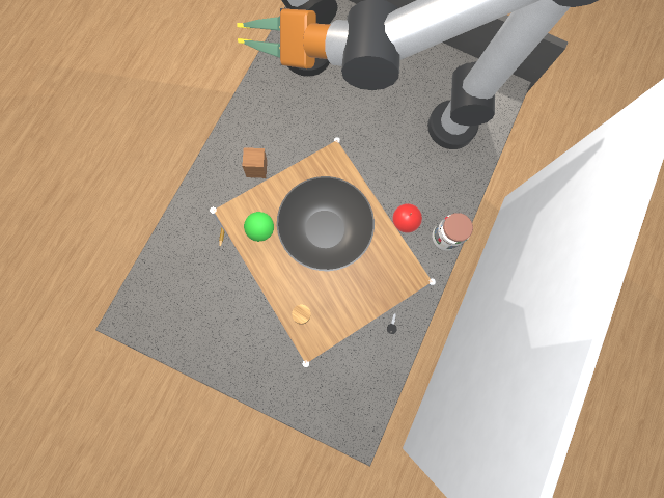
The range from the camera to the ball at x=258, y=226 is 32.6 inches.
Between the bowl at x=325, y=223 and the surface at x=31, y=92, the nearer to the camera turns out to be the bowl at x=325, y=223.
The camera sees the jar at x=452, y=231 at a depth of 39.2 inches.
